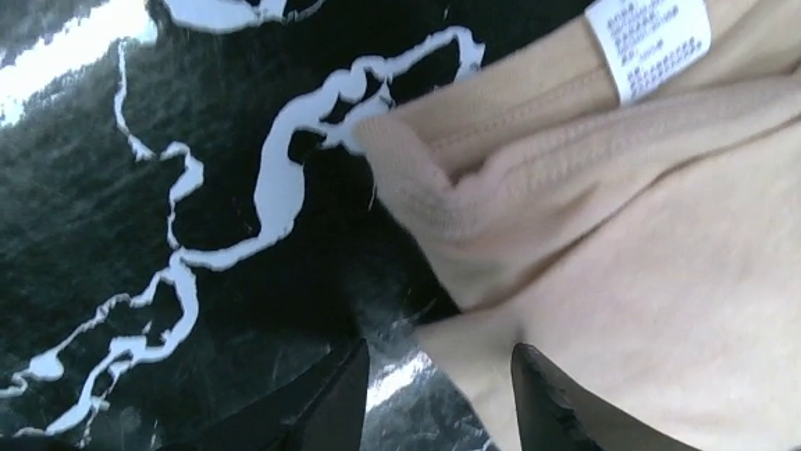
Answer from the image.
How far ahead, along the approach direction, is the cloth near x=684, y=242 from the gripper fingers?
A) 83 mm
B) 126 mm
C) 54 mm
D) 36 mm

D)

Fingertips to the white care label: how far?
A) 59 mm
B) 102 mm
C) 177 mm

B)

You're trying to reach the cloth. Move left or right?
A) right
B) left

A)

